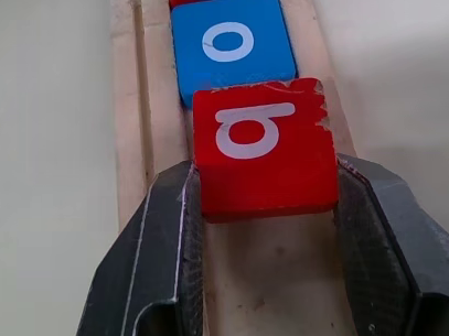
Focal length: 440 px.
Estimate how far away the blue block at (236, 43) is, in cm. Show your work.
True size ≈ 3.1 cm
Edge pixels: (176, 58), (286, 31)
Apparent size = √((286 - 176)² + (58 - 31)²) = 113 px
Distance from the camera = focal length · true size / apparent size = 440 · 3.1 / 113 = 12.1 cm
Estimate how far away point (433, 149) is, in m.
0.109
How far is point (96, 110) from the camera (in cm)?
12.1
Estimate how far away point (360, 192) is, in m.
0.078
